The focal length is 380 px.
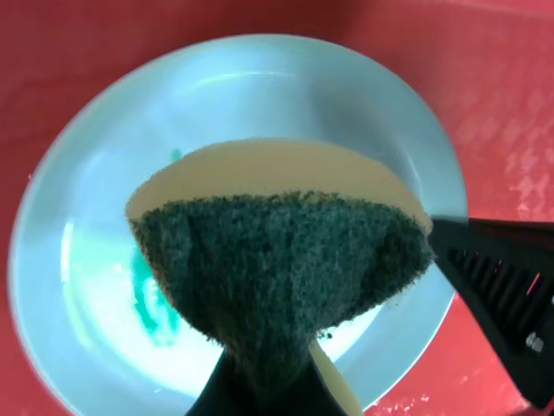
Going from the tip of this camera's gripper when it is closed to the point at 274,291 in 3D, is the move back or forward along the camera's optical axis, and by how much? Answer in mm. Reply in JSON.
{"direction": "back", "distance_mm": 31}

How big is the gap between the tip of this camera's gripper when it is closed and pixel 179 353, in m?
0.097

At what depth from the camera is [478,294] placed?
0.162m

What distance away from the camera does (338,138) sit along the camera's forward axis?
0.178 metres

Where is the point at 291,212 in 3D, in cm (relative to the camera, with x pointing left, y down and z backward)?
(-0.2, 0.1, -6.3)

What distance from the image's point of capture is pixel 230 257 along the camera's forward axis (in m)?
0.065

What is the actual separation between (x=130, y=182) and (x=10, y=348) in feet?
0.279

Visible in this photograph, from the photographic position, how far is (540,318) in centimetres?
14.0

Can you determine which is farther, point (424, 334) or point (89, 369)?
point (424, 334)

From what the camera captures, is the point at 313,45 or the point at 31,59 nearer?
the point at 31,59

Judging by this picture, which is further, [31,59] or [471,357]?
[471,357]

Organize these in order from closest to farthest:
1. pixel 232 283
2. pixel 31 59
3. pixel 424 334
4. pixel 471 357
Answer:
pixel 232 283, pixel 31 59, pixel 424 334, pixel 471 357

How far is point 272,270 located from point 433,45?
0.183 m

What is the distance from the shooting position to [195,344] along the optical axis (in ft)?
0.580

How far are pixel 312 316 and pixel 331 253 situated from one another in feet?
0.038

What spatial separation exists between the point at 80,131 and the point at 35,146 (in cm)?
1.9

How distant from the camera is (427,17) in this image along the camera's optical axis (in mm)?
192

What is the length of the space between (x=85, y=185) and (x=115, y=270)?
38mm

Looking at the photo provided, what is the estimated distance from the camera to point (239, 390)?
0.062m

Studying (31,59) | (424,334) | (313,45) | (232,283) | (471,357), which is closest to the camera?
(232,283)

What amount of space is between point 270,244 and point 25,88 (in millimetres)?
129

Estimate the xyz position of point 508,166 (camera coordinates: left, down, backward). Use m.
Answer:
(-0.142, -0.025, -0.232)

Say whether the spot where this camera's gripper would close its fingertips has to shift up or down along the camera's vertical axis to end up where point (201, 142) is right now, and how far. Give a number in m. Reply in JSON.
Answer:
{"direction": "up", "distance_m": 0.062}

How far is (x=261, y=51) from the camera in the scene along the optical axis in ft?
0.504

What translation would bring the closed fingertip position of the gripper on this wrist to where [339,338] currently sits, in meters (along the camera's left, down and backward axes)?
(-0.037, 0.038, -0.112)

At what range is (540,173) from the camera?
0.243 metres

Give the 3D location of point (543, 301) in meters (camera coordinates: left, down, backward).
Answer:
(-0.099, 0.035, -0.140)
